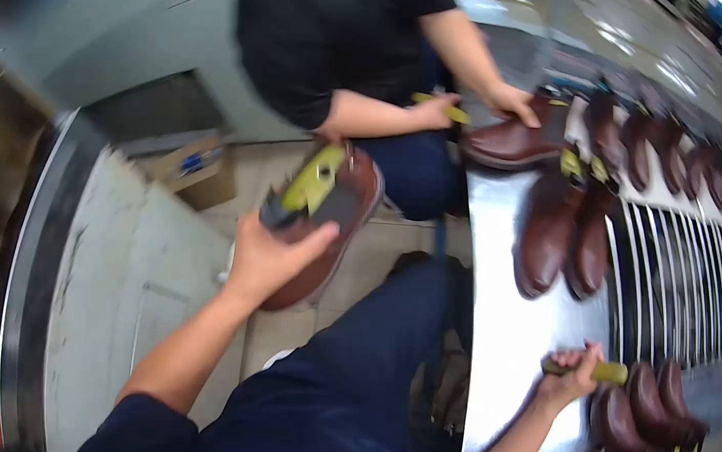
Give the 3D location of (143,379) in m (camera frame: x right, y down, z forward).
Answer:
(-0.250, 0.173, 0.266)

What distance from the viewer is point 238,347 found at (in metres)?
1.048

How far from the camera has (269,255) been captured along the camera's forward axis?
0.312m

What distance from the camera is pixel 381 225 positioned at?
4.265ft

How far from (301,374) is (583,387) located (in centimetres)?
45.9

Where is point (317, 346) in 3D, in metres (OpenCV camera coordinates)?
(-0.076, 0.215, 0.530)

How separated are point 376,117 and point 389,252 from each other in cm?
82.3

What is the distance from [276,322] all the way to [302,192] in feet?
3.412

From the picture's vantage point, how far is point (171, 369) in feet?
0.912

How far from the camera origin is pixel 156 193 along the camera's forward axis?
2.216 ft

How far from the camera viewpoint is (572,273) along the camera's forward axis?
476 millimetres

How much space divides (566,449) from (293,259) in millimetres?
583

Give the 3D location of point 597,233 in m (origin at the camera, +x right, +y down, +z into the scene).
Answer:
(0.447, 0.002, 0.469)

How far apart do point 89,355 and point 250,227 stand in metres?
0.517

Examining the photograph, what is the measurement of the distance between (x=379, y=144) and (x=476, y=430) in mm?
595

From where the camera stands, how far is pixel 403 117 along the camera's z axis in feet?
2.007

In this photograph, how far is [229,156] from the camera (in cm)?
152.5

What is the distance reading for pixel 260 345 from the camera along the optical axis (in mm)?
1179
